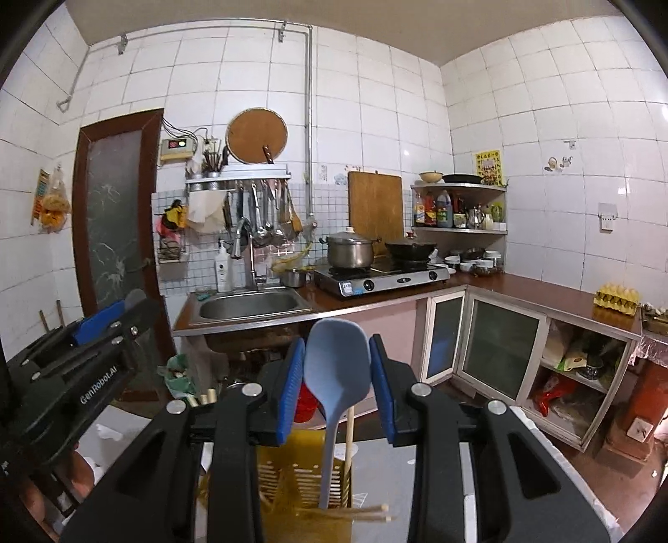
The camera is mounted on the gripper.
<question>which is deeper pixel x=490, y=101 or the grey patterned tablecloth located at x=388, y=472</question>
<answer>Pixel x=490, y=101 sits farther back.</answer>
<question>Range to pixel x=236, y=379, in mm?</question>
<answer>1279 millimetres from the camera.</answer>
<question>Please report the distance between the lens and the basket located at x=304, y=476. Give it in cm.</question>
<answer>Around 21.8 centimetres.</answer>
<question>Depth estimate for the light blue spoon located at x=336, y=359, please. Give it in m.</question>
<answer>Roughly 0.109 metres.</answer>
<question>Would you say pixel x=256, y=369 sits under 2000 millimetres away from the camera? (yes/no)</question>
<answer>yes</answer>
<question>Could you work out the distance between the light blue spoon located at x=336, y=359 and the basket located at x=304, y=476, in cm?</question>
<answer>roughly 21.8 centimetres</answer>
